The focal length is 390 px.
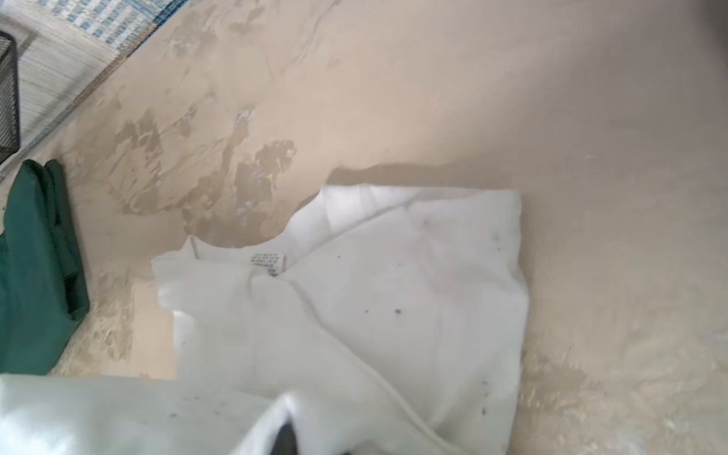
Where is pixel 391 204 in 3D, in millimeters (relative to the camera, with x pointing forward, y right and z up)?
(209, 13, 11)

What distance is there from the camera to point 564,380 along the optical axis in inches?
7.00

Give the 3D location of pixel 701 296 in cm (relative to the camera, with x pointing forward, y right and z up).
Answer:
(16.2, 12.1, -2.4)

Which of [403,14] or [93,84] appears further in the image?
[93,84]

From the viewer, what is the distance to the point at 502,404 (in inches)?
7.03

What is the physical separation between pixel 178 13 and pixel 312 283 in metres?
0.300

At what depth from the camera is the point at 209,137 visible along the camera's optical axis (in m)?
0.313

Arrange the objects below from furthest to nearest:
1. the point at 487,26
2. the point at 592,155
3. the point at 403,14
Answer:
the point at 403,14 > the point at 487,26 > the point at 592,155

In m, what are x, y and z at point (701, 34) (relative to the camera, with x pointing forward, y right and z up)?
(0.171, 0.128, 0.070)

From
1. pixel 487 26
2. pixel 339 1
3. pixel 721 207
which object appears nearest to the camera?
pixel 721 207

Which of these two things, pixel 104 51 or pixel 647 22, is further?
pixel 104 51

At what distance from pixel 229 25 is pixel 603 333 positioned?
32.4cm

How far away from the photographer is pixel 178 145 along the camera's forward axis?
0.333 metres

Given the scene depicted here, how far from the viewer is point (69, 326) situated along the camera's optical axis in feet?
1.201

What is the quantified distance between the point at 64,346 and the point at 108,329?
86 millimetres

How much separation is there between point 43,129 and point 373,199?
56.1 cm

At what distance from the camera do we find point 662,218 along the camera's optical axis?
0.557ft

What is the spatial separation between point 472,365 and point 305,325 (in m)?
0.091

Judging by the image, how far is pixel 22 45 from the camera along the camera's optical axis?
1.285 ft

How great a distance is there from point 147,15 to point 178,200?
0.217 meters

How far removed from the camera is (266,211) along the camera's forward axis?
0.272 meters

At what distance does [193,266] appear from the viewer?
10.91 inches
